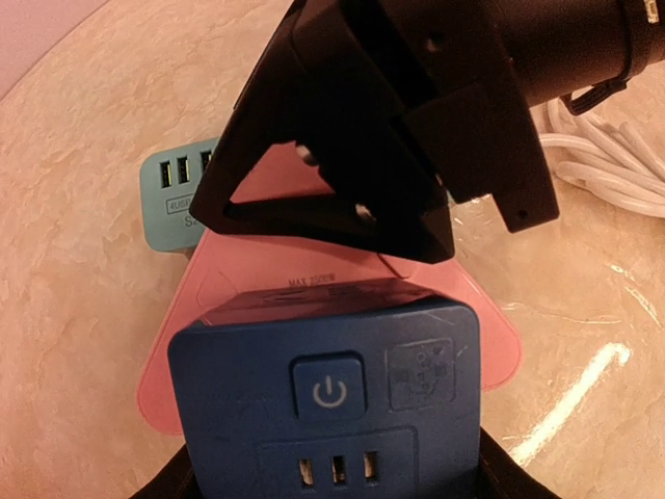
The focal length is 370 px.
**Question:** Need depth of the spot at pixel (216, 115) from the camera. (Unit: centimeters)
**Answer:** 22.2 cm.

**Question:** How much distance separates the camera from the power button near (327, 388) in centimeters?
**Answer:** 6.2 cm.

**Question:** How much distance separates the camera from the spot at pixel (453, 23) in centimeters?
**Answer:** 4.4 cm.

**Question:** The spot at pixel (200, 361) is how far from the camera in centimeters?
**Answer:** 6.2 cm.

**Question:** Give me the depth of the spot at pixel (162, 186). (Unit: centimeters)
**Answer:** 15.8 cm.

